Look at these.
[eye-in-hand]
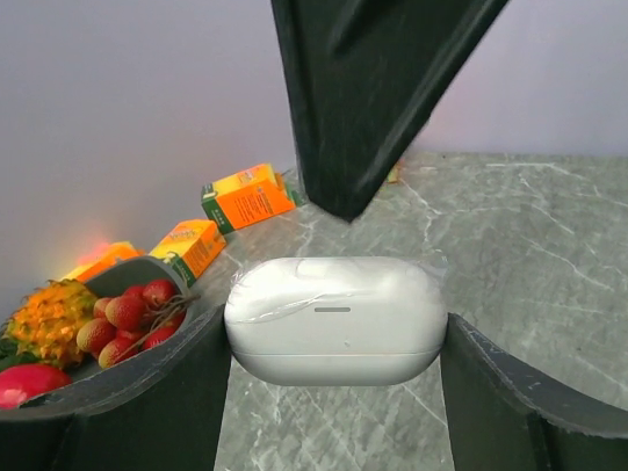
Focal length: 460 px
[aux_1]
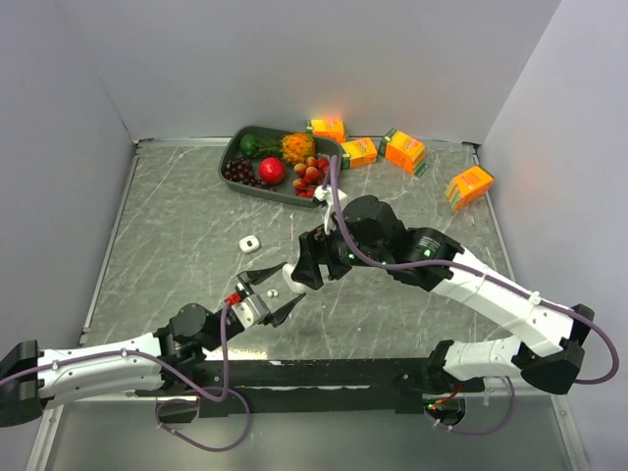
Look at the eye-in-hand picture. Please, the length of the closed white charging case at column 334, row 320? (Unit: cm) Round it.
6 cm
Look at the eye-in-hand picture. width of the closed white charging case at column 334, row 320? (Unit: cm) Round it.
4 cm
